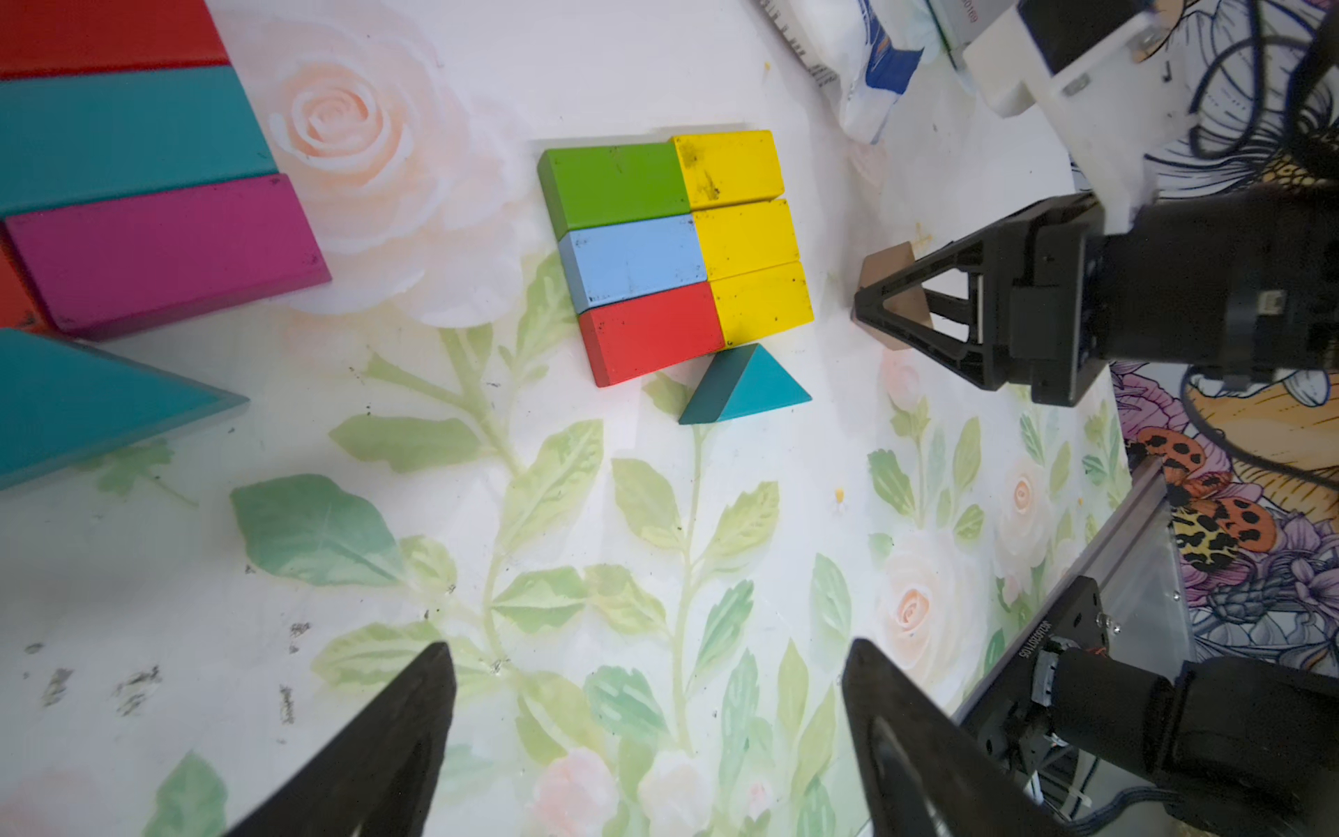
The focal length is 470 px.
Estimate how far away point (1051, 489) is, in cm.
38.5
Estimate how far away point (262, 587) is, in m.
0.146
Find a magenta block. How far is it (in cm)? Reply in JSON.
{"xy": [141, 263], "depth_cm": 12.6}
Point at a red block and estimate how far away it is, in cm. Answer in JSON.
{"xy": [648, 333], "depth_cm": 19.8}
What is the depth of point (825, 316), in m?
0.269
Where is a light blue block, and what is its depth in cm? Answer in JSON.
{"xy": [634, 259], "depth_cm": 19.7}
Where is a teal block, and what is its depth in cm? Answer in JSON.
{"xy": [746, 385], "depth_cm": 20.3}
